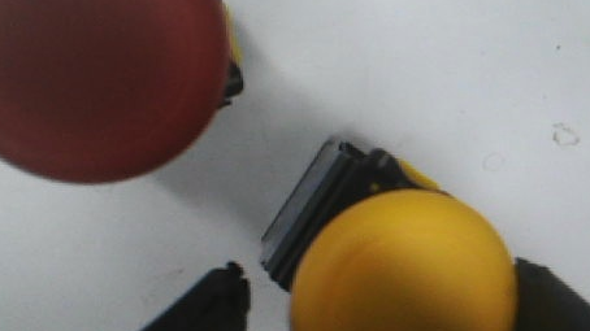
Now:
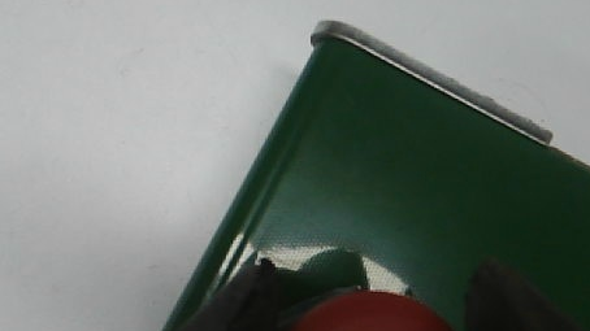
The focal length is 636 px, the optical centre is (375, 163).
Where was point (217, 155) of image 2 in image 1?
out of view
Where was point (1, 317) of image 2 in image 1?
out of view
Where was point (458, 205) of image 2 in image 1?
out of view
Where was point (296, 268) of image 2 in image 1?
out of view
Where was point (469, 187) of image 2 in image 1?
out of view
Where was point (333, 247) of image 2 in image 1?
out of view
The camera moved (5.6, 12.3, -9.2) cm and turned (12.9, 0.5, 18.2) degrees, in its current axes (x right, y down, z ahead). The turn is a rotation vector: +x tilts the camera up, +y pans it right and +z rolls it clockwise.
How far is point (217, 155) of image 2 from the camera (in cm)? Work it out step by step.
Same point in image 1: out of view, so can't triangulate
Depth by eye ≈ 24.7 cm
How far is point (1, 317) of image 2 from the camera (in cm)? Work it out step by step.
Same point in image 1: out of view, so can't triangulate
Depth by eye ≈ 22.0 cm
